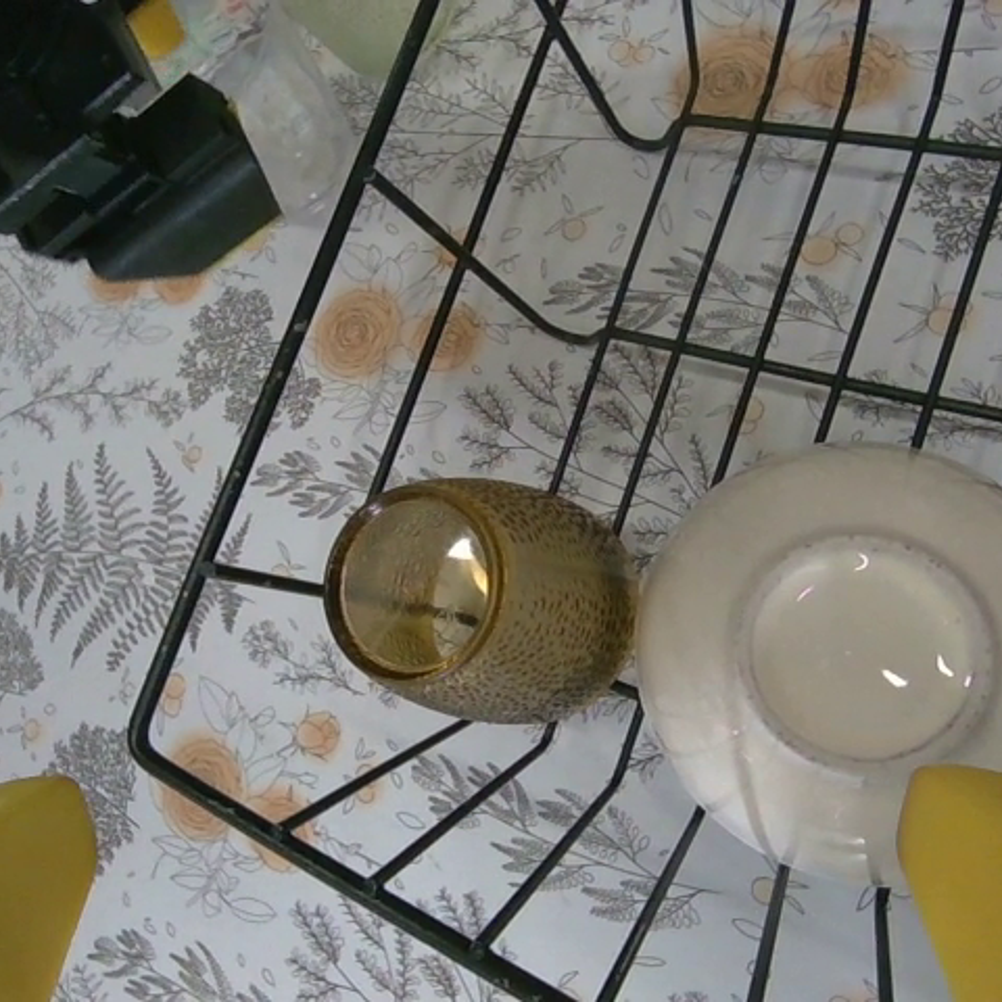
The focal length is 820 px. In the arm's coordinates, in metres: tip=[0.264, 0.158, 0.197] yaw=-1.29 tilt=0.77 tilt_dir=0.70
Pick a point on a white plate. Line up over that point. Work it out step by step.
White plate: pixel (863, 616)
Spot straight below the gripper: (664, 757)
Gap right in the picture ≈ 0.047 m
Gap up in the picture ≈ 0.029 m
Picture right, in the arm's axes = (cos(yaw), sin(yaw)) = (cos(-1.29), sin(-1.29)) = (0.277, -0.961)
Picture up, in the arm's axes = (-sin(yaw), cos(yaw)) = (0.961, 0.277)
Move = gap right × picture right + gap up × picture up = 0.047 × (0.277, -0.961) + 0.029 × (0.961, 0.277) = (0.041, -0.037) m
Goal = tip + move = (0.264, 0.158) + (0.041, -0.037) = (0.305, 0.121) m
Distance to move = √(0.041² + (-0.037)²) = 0.055 m
Lined up to begin with (within 0.02 m)? 0.055 ≥ 0.02, so no
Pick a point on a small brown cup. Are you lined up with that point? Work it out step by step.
Small brown cup: pixel (487, 631)
Spot straight below the gripper: (664, 757)
Gap right in the picture ≈ -0.031 m
Gap up in the picture ≈ 0.029 m
Picture right, in the arm's axes = (cos(yaw), sin(yaw)) = (cos(-1.29), sin(-1.29)) = (0.277, -0.961)
Picture up, in the arm's axes = (-sin(yaw), cos(yaw)) = (0.961, 0.277)
Move = gap right × picture right + gap up × picture up = -0.031 × (0.277, -0.961) + 0.029 × (0.961, 0.277) = (0.019, 0.038) m
Goal = tip + move = (0.264, 0.158) + (0.019, 0.038) = (0.283, 0.196) m
Distance to move = √(0.019² + 0.038²) = 0.042 m
Lined up (within 0.02 m)? 0.042 ≥ 0.02, so no
